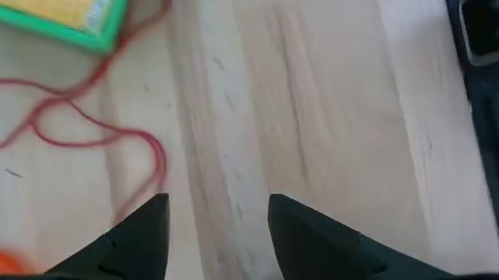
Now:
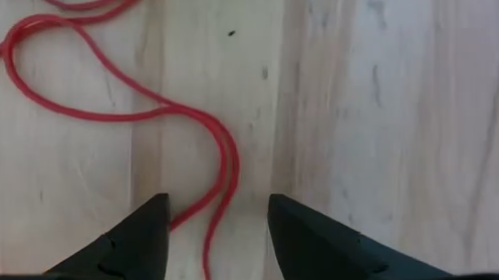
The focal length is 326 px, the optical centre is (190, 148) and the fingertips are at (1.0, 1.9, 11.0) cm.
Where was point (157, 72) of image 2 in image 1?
[111, 116]
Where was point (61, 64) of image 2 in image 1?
[61, 121]
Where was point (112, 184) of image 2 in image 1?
[98, 183]
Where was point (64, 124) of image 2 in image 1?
[66, 154]
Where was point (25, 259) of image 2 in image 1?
[53, 247]
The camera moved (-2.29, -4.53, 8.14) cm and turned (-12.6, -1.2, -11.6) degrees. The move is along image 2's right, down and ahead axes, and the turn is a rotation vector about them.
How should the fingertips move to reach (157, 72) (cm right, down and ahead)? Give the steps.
In image 1: (111, 116)
Lens distortion: small
Corrected for the turn = (111, 116) rotated by (12.6, 1.2, 11.6) degrees = (130, 26)
Parallax in y = 26 - 72 = -46 px
Pixels from centre = 26 - 148 = -122 px
Depth = (focal length * move down - pixels from centre * move ahead) / parallax = (326 * (-4.53) - (-122) * 8.14) / (-46) = (-1476.78 - (-993.08)) / (-46) = -483.7 / (-46) = 10.5 cm
Right of the camera = (x - centre x) * depth / focal length = (157 - 190) * 10.5 / 326 = -1.1 cm
Down from the camera = (y - centre y) * depth / focal length = (72 - 148) * 10.5 / 326 = -2.4 cm
From the fingertips = (right, down, depth) - fingertips = (-1.1, -2.4, 10.5) - (1.0, 1.9, 11.0) = (-2.1, -4.3, -0.5) cm
Would closing now pinch that exact spot? no
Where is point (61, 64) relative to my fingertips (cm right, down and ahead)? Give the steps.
In image 1: (61, 121)
Lens distortion: small
Corrected for the turn = (61, 121) rotated by (12.6, 1.2, 11.6) degrees = (78, 21)
Parallax in y = 21 - 64 = -43 px
Pixels from centre = 21 - 148 = -127 px
Depth = (focal length * move down - pixels from centre * move ahead) / parallax = (326 * (-4.53) - (-127) * 8.14) / (-43) = (-1476.78 - (-1033.78)) / (-43) = -443 / (-43) = 10.3 cm
Right of the camera = (x - centre x) * depth / focal length = (61 - 190) * 10.3 / 326 = -4.1 cm
Down from the camera = (y - centre y) * depth / focal length = (64 - 148) * 10.3 / 326 = -2.7 cm
From the fingertips = (right, down, depth) - fingertips = (-4.1, -2.7, 10.3) - (1.0, 1.9, 11.0) = (-5.1, -4.6, -0.7) cm
Would closing now pinch that exact spot? no
